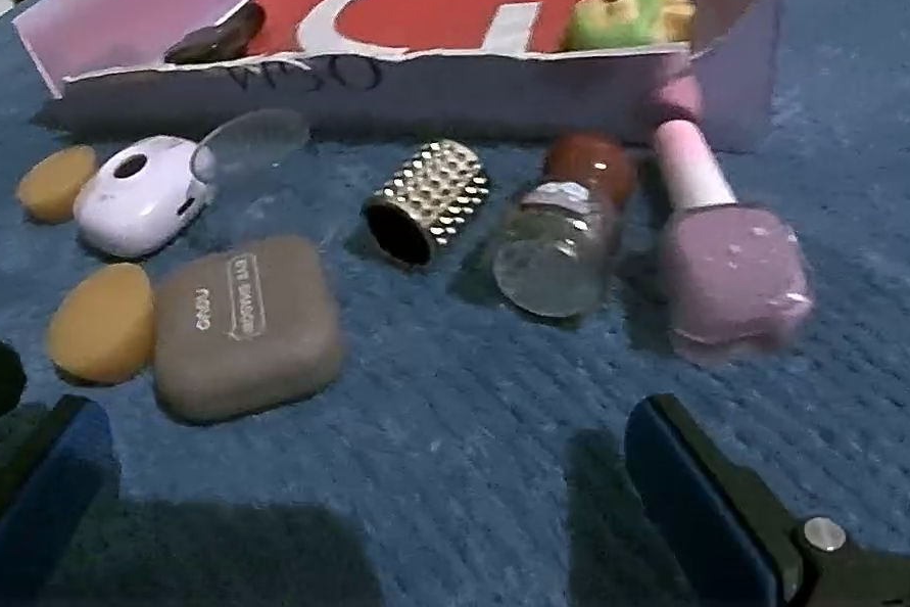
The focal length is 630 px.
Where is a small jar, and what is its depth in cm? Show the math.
Pixel: (559, 233)
Endpoints: (509, 209), (619, 239)
Apparent span = √((619 - 509)² + (239 - 209)²) = 114 px
Real span ≈ 2.7 cm
Depth = focal length × real span / apparent span = 630 × 2.7 / 114 = 14.9 cm
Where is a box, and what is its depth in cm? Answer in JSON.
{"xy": [94, 39], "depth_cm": 30.5}
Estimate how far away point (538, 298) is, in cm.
14.6
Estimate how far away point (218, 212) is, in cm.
18.7
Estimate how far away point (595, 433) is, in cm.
12.3
